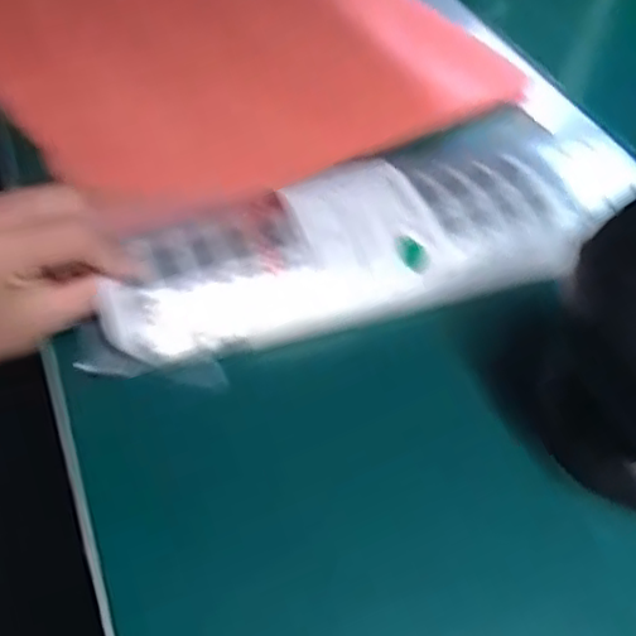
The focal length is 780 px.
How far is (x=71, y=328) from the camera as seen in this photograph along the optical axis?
0.391 metres

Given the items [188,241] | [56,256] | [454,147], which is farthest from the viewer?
[454,147]

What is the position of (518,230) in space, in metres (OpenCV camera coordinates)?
(0.114, -0.050, 0.438)

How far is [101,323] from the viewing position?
1.288ft

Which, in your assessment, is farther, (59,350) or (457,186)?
(457,186)

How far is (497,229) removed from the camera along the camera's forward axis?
438 mm

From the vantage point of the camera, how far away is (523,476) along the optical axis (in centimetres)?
42.4

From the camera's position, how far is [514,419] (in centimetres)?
41.1

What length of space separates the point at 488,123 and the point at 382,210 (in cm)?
13.4

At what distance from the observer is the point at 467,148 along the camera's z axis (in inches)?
20.12

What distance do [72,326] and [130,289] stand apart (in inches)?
1.32

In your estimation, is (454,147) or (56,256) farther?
(454,147)

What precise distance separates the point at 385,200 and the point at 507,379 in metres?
0.119

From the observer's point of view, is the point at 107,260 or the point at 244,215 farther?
the point at 244,215

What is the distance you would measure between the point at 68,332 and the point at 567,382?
24.7cm

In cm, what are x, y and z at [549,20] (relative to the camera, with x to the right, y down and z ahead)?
(30.0, -38.5, 97.1)

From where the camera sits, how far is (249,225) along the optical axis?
0.421 meters

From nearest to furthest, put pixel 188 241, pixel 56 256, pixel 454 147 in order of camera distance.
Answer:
pixel 56 256 → pixel 188 241 → pixel 454 147

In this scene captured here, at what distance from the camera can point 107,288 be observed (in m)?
0.384

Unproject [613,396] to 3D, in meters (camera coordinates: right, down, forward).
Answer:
(0.138, 0.037, 0.362)

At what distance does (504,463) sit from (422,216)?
142 mm

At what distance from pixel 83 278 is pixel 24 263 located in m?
0.029

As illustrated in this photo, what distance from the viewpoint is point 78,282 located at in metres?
0.378
